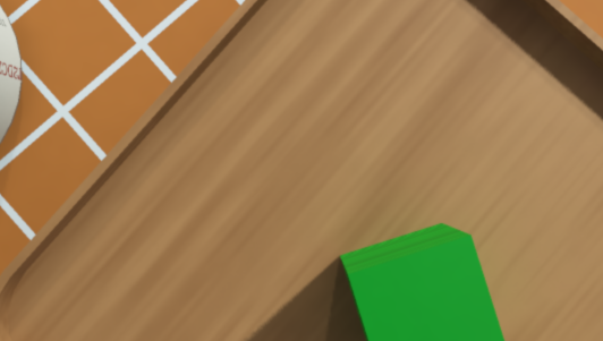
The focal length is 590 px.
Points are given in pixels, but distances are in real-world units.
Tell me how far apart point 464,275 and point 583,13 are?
3.79 inches

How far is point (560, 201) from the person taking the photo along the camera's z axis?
17.9 cm

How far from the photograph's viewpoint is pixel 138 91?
0.596ft

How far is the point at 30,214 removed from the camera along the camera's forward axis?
0.182 meters

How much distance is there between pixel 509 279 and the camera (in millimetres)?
179

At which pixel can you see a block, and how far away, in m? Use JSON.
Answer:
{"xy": [425, 309], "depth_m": 0.148}

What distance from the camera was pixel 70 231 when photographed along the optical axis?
7.05 inches

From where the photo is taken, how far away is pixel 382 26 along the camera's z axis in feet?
0.586

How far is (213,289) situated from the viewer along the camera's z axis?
17.9cm

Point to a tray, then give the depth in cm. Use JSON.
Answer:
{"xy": [380, 144], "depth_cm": 17.9}

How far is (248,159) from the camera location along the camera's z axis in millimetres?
179

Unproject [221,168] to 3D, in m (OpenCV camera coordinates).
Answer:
(-0.024, -0.001, 0.179)

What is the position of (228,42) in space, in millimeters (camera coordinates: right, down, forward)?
(-22, -39, 177)

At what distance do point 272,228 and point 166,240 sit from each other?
0.032 m

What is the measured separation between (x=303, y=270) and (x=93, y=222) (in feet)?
0.213
